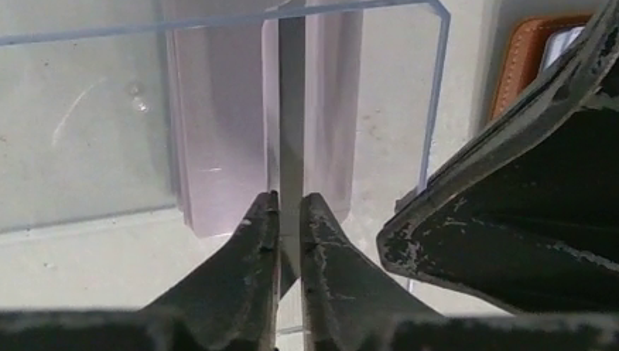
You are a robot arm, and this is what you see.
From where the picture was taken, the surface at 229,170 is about 20.6 centimetres away.
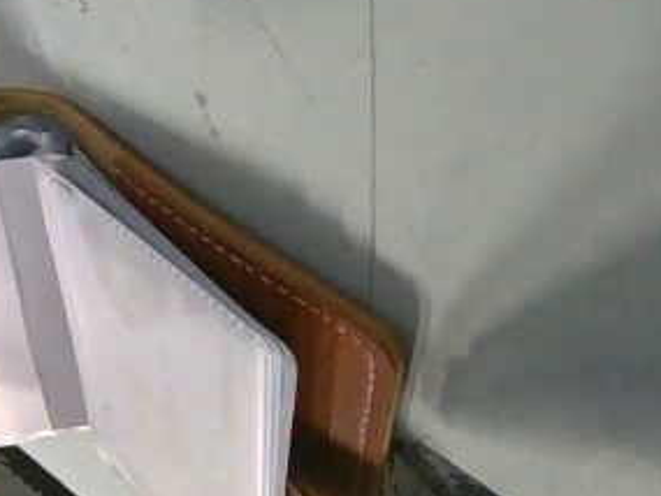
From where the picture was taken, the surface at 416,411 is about 15.4 centimetres away.
